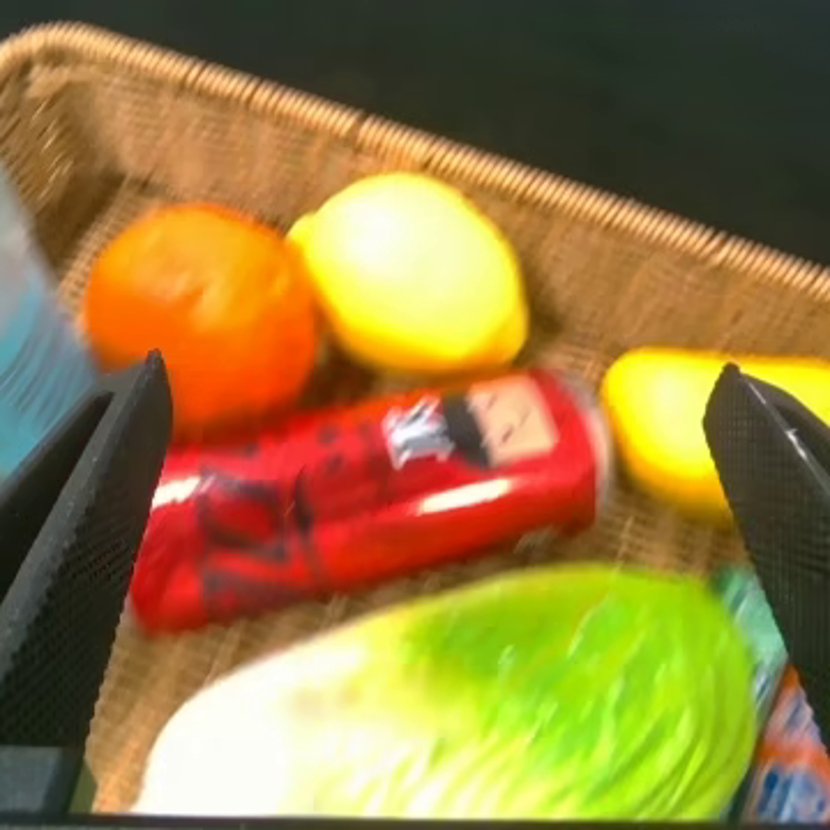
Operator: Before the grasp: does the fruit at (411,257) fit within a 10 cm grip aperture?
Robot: yes
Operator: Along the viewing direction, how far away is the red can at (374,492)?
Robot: 22.0 cm
